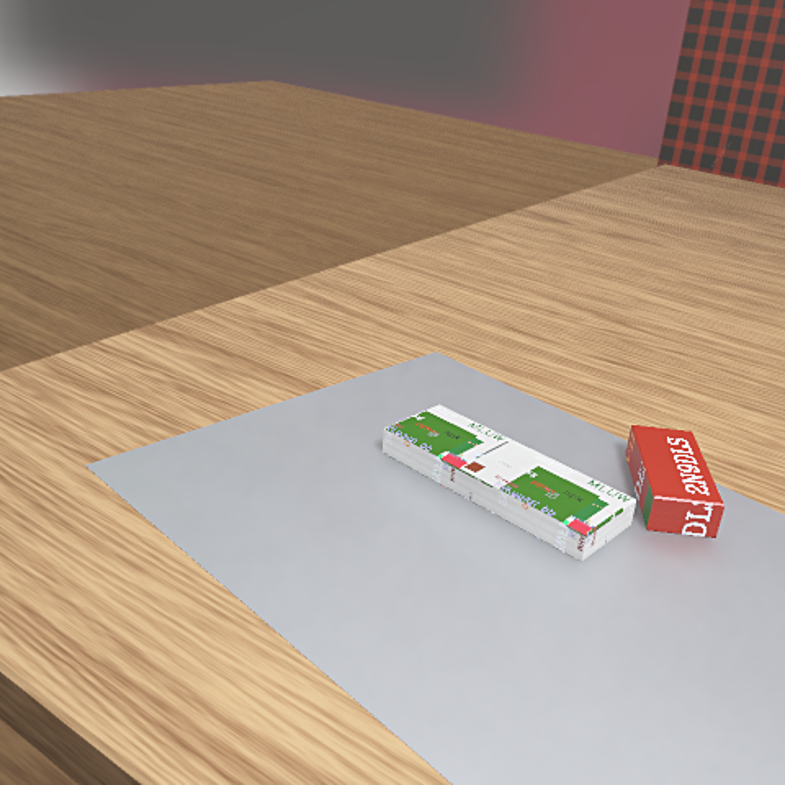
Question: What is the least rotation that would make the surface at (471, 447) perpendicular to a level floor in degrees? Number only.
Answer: 90

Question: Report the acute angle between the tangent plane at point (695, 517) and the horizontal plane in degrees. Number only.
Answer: 90

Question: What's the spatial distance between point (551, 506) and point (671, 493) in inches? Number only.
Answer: 2.3

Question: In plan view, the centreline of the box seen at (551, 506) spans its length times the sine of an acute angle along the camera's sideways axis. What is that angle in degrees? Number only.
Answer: 48

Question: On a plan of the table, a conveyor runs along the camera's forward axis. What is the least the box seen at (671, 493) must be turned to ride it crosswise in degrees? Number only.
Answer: 84

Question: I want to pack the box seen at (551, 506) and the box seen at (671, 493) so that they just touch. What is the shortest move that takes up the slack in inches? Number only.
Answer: 0.3

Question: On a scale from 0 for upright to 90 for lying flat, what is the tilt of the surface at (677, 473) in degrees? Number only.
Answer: 90

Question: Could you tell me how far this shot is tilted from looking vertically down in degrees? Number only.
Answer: 64

